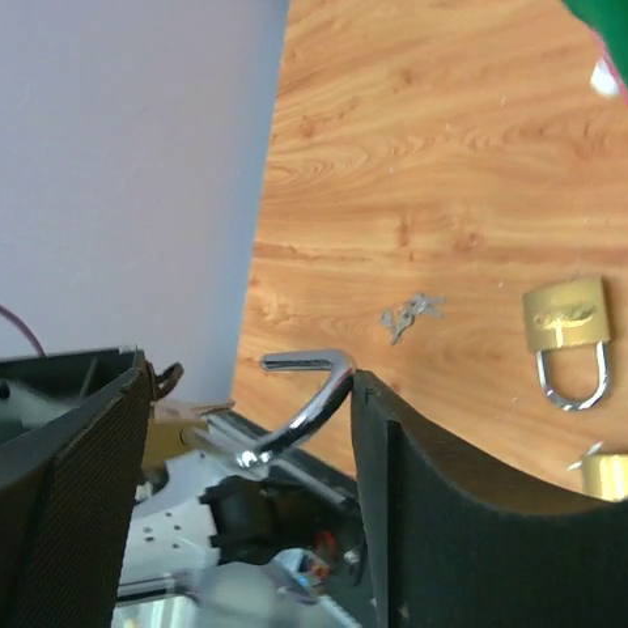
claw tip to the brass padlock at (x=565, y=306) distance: 38 centimeters
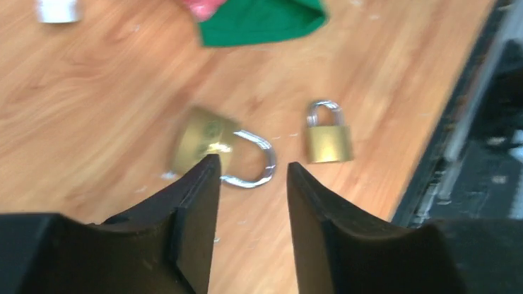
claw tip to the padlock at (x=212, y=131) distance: 16 centimeters
